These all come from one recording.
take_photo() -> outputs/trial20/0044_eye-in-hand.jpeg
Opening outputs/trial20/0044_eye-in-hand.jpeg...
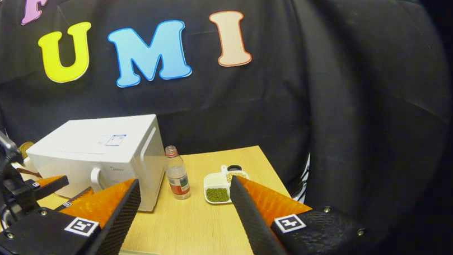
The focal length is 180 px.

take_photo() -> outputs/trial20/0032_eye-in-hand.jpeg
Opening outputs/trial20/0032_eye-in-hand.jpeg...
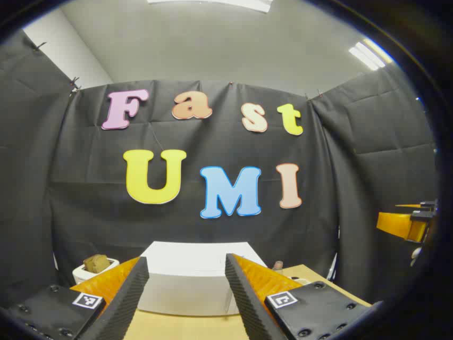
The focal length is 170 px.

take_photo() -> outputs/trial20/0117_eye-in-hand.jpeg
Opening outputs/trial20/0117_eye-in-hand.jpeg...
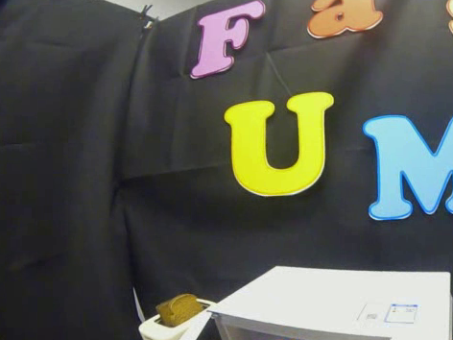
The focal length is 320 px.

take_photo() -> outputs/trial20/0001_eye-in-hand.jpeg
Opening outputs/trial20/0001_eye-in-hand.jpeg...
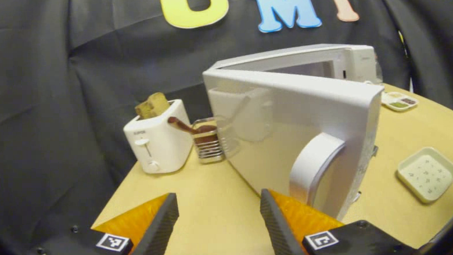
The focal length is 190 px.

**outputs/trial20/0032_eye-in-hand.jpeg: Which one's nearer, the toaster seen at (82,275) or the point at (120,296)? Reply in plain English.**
Looking at the toaster seen at (82,275) and the point at (120,296), what sits nearer the lens is the point at (120,296).

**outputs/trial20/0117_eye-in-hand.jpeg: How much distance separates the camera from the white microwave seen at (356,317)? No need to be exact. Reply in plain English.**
The camera sees the white microwave seen at (356,317) at a depth of 15 in.

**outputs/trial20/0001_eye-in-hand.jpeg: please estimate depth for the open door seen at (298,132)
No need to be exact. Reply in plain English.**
The distance between the lens and the open door seen at (298,132) is 6 in.

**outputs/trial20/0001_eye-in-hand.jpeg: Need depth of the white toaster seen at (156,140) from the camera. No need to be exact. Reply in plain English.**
The white toaster seen at (156,140) is at a depth of 17 in.

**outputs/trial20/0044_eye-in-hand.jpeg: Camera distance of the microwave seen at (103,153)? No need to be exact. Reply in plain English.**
The range from the camera to the microwave seen at (103,153) is 14 in.

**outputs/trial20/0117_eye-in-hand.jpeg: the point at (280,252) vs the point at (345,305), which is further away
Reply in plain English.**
Between the point at (280,252) and the point at (345,305), the greater distance from the camera belongs to the point at (280,252).

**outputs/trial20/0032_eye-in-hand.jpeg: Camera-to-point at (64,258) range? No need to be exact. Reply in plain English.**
The estimated depth of the point at (64,258) from the camera is 20 in.

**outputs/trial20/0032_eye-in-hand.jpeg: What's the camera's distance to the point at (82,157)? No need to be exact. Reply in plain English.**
Along the camera's viewing axis, the point at (82,157) is 28 in out.

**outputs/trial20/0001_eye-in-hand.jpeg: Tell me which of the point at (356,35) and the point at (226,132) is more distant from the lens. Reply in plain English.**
Comparing how far the point at (356,35) and the point at (226,132) are from the camera, the farther is the point at (356,35).

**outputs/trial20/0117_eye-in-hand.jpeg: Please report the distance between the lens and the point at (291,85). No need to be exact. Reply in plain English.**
The camera is separated from the point at (291,85) by 34 in.

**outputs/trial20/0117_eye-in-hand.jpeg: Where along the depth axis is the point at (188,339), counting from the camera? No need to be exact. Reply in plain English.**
Along the camera's viewing axis, the point at (188,339) is 17 in out.

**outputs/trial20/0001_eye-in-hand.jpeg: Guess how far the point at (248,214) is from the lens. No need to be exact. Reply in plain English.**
Along the camera's viewing axis, the point at (248,214) is 12 in out.

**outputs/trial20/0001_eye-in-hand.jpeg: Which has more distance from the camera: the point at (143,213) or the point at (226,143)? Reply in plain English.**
Comparing how far the point at (226,143) and the point at (143,213) are from the camera, the farther is the point at (226,143).

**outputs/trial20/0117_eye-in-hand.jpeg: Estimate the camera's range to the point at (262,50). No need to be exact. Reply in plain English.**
The depth of the point at (262,50) is 37 in.

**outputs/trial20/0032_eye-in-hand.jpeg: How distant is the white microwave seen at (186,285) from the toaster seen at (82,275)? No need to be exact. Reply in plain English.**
The straight-line distance between the toaster seen at (82,275) and the white microwave seen at (186,285) is 15 in.

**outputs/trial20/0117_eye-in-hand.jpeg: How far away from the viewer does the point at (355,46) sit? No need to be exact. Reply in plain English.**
The point at (355,46) appears at a camera distance of 31 in.

